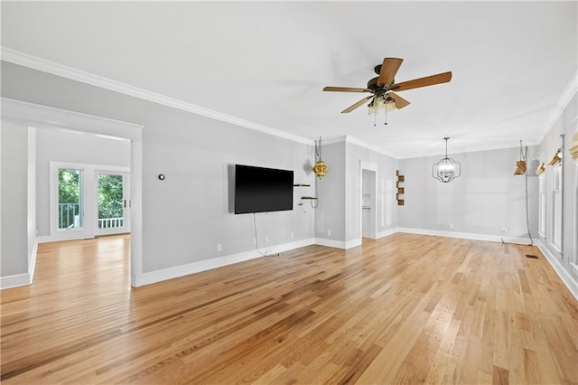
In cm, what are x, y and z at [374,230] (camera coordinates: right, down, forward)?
(247, 108, 728)

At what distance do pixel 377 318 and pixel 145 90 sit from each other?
3992mm

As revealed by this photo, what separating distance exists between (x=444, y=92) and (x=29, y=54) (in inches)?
188

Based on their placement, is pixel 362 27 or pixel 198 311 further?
pixel 198 311

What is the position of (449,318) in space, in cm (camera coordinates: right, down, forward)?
(167, 132, 263)

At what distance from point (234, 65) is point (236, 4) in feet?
2.96

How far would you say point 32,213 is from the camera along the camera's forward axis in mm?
4805

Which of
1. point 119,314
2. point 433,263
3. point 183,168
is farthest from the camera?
point 433,263

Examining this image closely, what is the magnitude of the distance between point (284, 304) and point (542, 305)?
301 centimetres

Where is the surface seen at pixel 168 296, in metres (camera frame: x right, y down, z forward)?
(-1.48, 1.28, 3.09)

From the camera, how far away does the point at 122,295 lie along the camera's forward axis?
3152mm

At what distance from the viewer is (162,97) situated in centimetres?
359

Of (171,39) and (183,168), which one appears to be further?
(183,168)

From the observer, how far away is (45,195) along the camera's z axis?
6629mm

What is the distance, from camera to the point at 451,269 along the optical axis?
4.34 metres

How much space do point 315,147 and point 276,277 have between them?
11.9 feet

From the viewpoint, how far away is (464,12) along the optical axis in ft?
6.23

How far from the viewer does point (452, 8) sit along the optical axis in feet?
6.11

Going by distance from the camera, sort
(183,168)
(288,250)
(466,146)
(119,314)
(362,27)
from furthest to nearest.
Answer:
1. (466,146)
2. (288,250)
3. (183,168)
4. (119,314)
5. (362,27)

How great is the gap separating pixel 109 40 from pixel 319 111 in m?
2.83

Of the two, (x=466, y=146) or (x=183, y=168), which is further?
(x=466, y=146)

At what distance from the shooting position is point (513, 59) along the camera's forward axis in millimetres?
2525

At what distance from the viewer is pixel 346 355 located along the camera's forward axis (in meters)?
2.00
